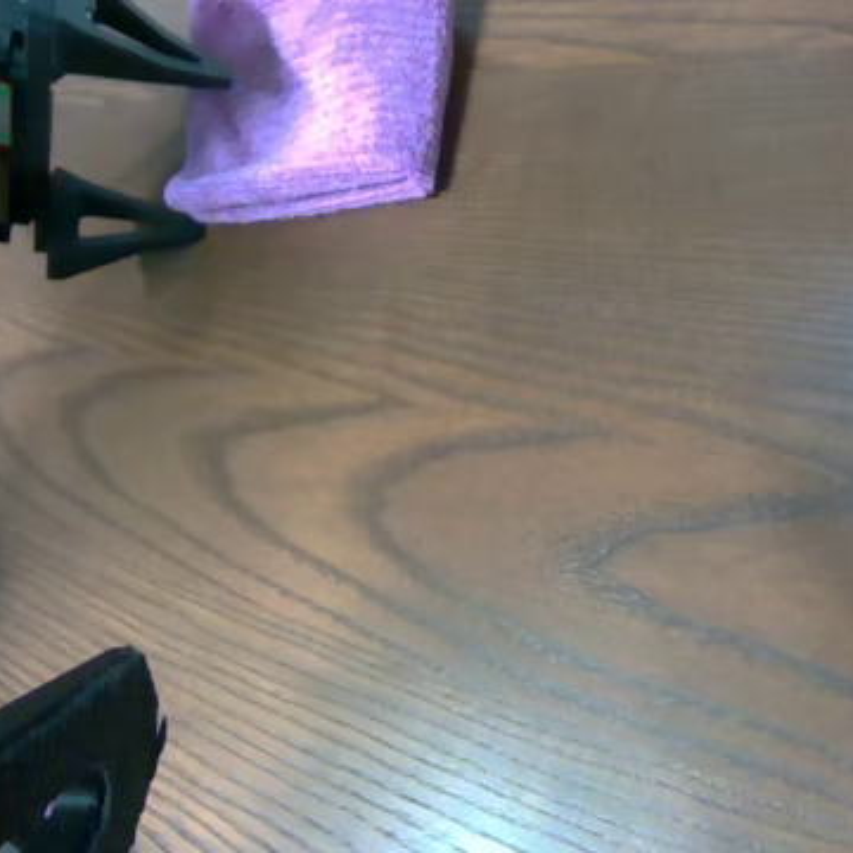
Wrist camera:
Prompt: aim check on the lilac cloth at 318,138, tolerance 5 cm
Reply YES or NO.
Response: NO

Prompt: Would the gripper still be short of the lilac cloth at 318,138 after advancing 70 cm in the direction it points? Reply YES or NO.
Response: NO

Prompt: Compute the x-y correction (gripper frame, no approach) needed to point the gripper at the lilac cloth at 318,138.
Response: left: 9.5 cm, then up: 4.3 cm

